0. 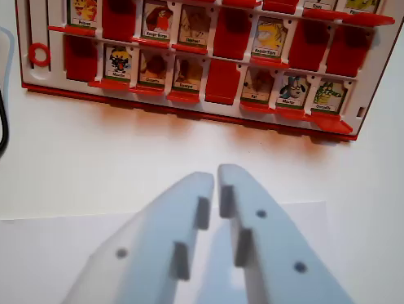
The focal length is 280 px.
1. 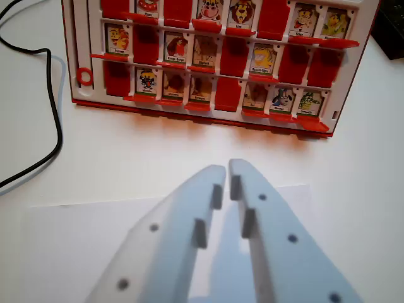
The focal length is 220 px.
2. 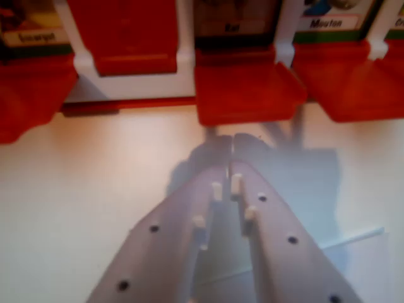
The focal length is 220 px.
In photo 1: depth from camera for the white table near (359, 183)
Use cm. 24.0 centimetres
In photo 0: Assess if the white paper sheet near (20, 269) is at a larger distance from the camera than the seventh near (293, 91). No
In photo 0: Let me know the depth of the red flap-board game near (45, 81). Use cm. 25.3 centimetres
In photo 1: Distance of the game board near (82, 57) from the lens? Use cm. 24.1 centimetres
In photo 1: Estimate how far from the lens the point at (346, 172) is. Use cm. 24.5 centimetres
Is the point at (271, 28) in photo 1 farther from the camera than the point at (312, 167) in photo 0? No
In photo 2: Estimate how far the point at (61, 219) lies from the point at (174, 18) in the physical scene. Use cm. 9.2 centimetres
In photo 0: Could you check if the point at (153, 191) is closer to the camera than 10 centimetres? No
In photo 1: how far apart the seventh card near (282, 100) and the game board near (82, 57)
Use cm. 22.6 centimetres
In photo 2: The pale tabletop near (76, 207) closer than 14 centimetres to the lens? Yes
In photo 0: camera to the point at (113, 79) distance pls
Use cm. 25.0 centimetres
